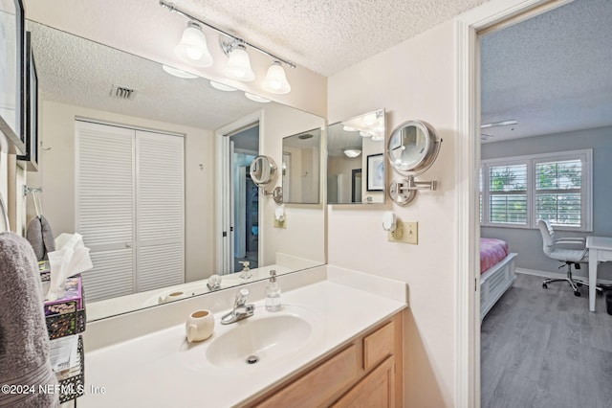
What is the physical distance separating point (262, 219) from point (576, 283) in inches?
189

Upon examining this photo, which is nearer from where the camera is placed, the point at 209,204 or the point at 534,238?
the point at 209,204

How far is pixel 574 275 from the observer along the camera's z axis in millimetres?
4207

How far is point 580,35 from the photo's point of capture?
1707 mm

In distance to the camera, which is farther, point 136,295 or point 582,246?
point 582,246

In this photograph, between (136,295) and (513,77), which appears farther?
(513,77)

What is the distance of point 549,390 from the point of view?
1.83 m

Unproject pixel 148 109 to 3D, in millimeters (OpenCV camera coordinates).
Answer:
(-676, -405, 1160)

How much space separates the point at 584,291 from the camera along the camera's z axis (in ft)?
12.2

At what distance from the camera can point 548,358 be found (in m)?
2.17

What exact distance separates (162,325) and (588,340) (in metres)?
3.49

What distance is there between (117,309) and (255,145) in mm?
988

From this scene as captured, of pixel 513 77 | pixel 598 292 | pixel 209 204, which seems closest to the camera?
pixel 209 204

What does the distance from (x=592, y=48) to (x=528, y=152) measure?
334 centimetres

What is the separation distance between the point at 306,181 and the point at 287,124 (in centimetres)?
38

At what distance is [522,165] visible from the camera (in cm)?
470

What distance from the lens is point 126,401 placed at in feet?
2.37

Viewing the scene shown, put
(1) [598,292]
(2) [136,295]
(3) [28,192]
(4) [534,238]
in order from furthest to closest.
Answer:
1. (4) [534,238]
2. (1) [598,292]
3. (2) [136,295]
4. (3) [28,192]

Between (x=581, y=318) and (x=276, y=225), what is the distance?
11.7ft

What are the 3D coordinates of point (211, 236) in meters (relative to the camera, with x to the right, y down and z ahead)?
(-0.47, 0.16, 1.35)

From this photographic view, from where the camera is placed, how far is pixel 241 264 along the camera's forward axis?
1.45 meters

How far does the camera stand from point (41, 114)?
92 centimetres

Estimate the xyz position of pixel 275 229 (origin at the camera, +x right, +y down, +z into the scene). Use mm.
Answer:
(-183, 154, 1639)
